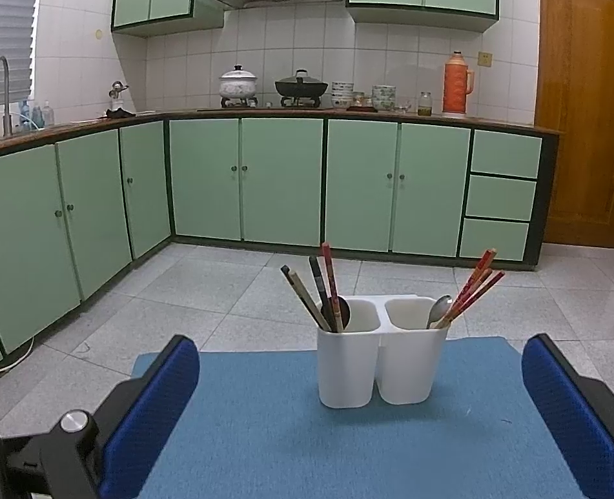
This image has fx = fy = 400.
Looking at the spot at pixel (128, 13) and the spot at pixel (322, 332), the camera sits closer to the spot at pixel (322, 332).
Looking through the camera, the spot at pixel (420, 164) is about 188cm away.
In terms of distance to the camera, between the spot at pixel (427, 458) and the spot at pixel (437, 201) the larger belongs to the spot at pixel (437, 201).
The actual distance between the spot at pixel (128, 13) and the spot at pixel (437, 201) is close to 221cm.
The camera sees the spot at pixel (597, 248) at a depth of 225cm.
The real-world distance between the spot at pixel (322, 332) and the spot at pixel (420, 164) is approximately 164cm.
